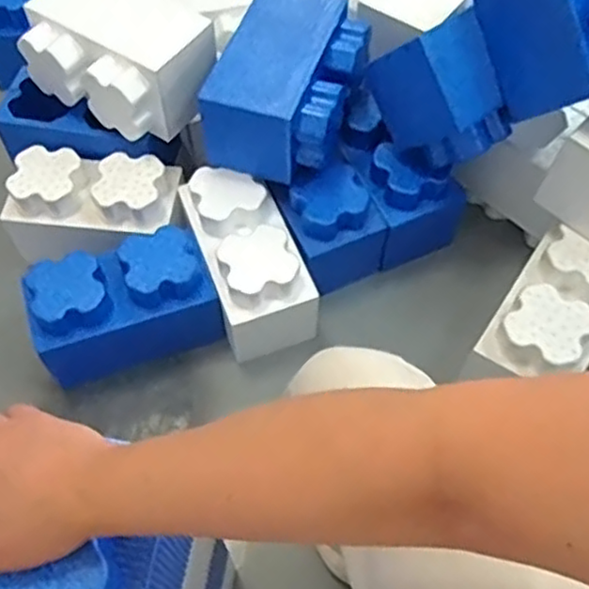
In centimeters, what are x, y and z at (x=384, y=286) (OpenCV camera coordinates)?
(16.5, -1.5, 125.6)

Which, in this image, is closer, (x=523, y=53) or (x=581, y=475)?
(x=581, y=475)

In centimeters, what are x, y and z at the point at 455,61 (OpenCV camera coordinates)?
(22.9, -33.4, 100.0)

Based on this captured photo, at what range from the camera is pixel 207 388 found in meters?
1.187

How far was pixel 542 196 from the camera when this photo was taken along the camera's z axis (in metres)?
1.084

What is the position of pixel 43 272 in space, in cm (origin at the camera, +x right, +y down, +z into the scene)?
(-39.4, -3.4, 103.5)

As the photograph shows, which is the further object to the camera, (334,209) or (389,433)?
(334,209)

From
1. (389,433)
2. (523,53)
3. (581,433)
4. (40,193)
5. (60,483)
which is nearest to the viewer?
(581,433)

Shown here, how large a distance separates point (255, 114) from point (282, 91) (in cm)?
6.1

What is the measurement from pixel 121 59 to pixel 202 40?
5.28 inches

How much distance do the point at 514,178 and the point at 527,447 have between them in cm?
100.5

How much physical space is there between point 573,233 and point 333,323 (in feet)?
1.336

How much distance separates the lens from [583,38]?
90.6 centimetres

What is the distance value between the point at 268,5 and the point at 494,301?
672mm

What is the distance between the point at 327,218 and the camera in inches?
44.33

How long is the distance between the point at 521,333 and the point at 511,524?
2.512 ft

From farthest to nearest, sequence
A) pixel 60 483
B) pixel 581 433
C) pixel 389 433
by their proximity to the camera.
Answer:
pixel 60 483 > pixel 389 433 > pixel 581 433

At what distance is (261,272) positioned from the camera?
1058mm

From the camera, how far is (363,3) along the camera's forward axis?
1215 mm

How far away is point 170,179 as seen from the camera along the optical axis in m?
1.191

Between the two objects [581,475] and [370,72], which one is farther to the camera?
[370,72]

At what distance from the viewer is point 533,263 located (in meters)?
1.093

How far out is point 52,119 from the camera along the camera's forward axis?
120.6cm
